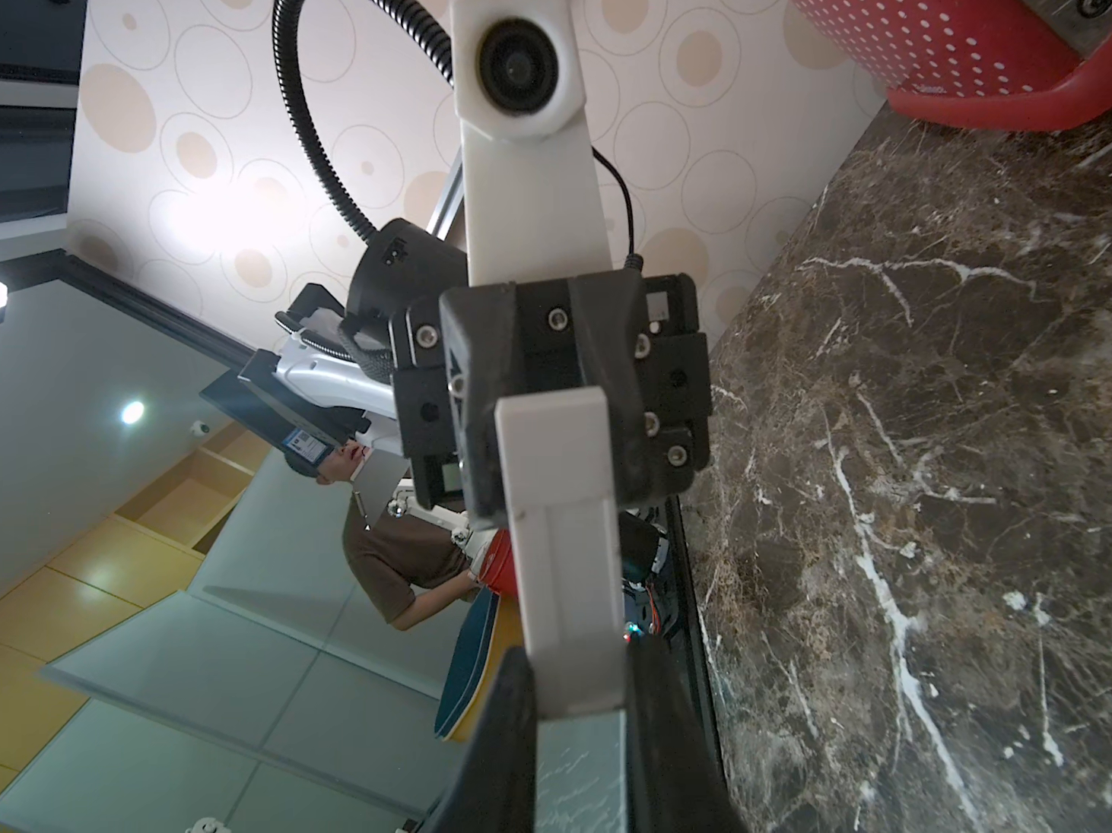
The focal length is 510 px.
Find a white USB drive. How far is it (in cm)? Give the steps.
Position in the image: (557, 489)
Endpoints: (549, 392), (587, 715)
Apparent size = √((587 - 549)² + (715 - 392)²) = 325 px
Physical size ≈ 5.5 cm
Depth = focal length × physical size / apparent size = 510 × 5.5 / 325 = 8.6 cm
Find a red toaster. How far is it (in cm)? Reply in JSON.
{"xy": [964, 24], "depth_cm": 30.8}
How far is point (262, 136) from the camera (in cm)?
71.7
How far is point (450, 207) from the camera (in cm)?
71.5
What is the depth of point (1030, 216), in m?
0.334
